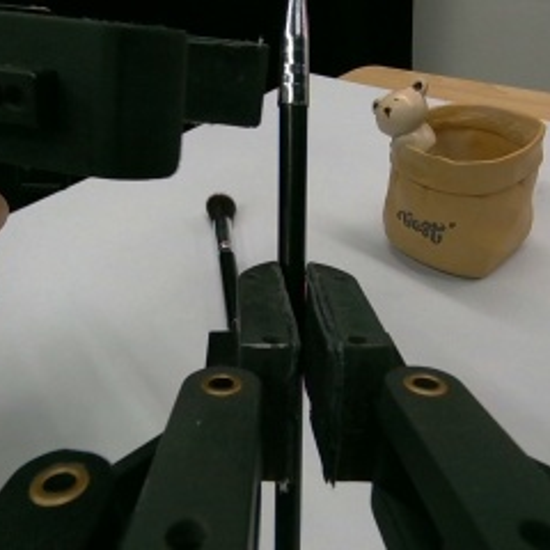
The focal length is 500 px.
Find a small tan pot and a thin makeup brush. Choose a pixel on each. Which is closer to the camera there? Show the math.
Small tan pot: at (457, 195), depth ~ 25.9 cm
Thin makeup brush: at (292, 147), depth ~ 8.5 cm
Compare the depths: 8.5 < 25.9
Closer to the camera: thin makeup brush
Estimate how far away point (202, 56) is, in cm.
14.5
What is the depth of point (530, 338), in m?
0.249
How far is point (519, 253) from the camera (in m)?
0.298
